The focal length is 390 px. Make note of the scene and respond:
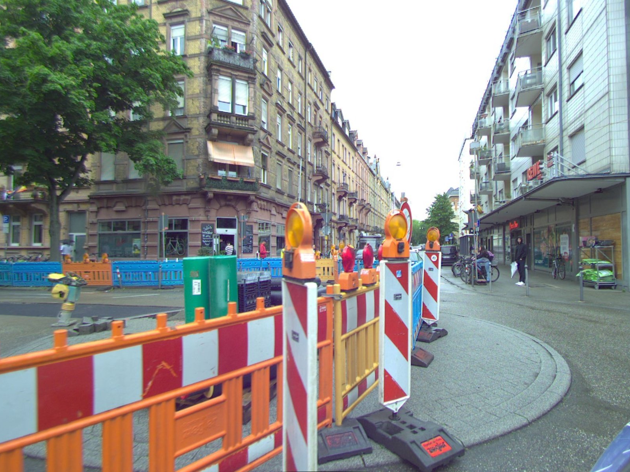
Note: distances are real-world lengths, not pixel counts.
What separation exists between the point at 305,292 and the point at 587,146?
12994 millimetres

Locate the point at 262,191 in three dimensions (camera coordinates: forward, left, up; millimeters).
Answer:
(24850, 3293, 2722)

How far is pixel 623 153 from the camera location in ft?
39.4

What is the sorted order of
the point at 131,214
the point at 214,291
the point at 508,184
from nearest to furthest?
1. the point at 214,291
2. the point at 131,214
3. the point at 508,184

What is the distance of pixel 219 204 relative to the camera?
22576mm

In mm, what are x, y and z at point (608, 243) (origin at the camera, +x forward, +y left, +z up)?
(12766, -9771, -236)

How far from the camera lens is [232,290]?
18.4 ft

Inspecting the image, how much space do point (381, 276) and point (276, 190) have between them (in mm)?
18579

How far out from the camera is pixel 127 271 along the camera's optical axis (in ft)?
52.5

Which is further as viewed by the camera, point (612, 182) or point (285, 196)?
point (285, 196)

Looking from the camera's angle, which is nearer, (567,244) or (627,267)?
(627,267)

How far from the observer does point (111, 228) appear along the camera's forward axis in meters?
25.7

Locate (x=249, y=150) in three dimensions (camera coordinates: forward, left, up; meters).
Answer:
(22.95, 3.81, 4.81)

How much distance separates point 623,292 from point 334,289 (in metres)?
8.85

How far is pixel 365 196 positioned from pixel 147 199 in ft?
156

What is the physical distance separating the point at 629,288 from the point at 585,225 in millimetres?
4070

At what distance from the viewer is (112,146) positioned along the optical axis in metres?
18.4

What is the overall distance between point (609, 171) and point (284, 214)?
20.4 meters

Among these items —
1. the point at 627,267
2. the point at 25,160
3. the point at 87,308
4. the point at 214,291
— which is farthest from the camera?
the point at 25,160

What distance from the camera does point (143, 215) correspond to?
23275mm

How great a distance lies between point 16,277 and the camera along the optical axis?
16.7m

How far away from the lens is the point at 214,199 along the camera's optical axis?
73.6 feet

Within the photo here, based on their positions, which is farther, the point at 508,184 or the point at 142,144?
the point at 508,184
